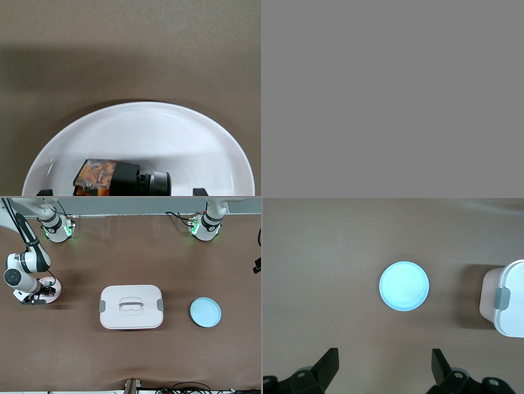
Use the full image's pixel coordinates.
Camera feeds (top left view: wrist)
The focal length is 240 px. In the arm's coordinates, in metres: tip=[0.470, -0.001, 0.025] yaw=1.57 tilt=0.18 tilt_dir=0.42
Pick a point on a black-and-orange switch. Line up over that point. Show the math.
Black-and-orange switch: pixel (119, 189)
Spot straight below the gripper: (122, 193)
Offset right in the picture ≈ -0.002 m
Offset up in the picture ≈ 0.007 m
Picture right, in the arm's axes = (cos(yaw), sin(yaw)) = (cos(1.57), sin(1.57)) = (0.001, 1.000)
Picture up, in the arm's axes = (-sin(yaw), cos(yaw)) = (-1.000, 0.001)
Move = offset right × picture right + offset up × picture up = -0.002 × (0.001, 1.000) + 0.007 × (-1.000, 0.001) = (-0.007, -0.002) m
Goal = tip + move = (0.470, -0.001) + (-0.007, -0.002) = (0.463, -0.003) m
Distance to move = √((-0.007)² + (-0.002)²) = 0.007 m
Lined up already (within 0.02 m)? 0.007 < 0.02, so yes
